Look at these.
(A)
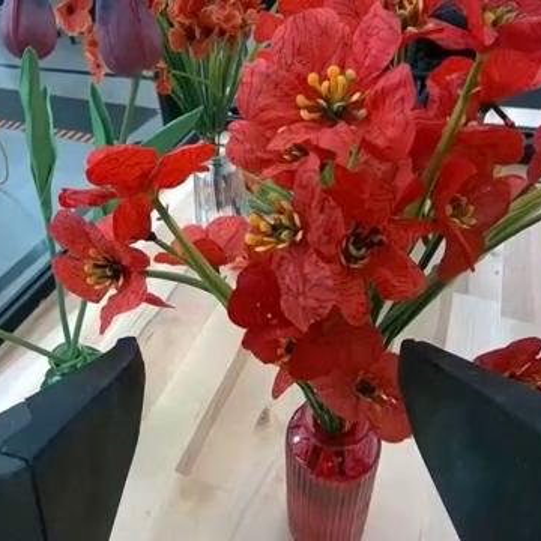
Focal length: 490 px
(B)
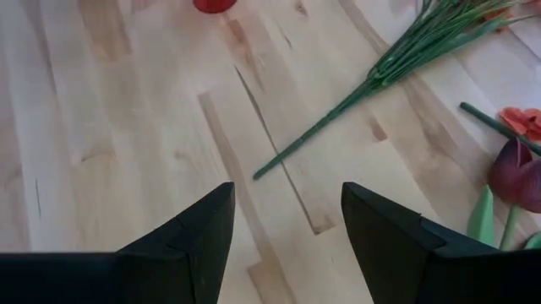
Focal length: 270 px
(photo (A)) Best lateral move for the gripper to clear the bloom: right.
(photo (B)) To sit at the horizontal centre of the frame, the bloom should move left.
